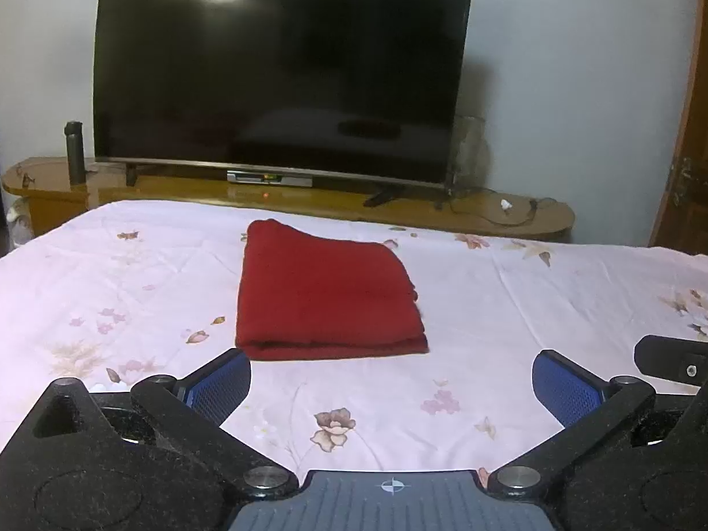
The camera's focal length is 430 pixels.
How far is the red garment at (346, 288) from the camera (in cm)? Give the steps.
Actual size ~ 24.5 cm
Opposite edges: (239, 290), (413, 287)
Size in the image = sqrt((413 - 239)**2 + (290 - 287)**2) = 174 px
Distance from the camera = focal length * actual size / size in the image = 430 * 24.5 / 174 = 60.5 cm
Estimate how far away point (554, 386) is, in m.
0.118
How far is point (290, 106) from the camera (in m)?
1.146
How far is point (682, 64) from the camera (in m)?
1.334
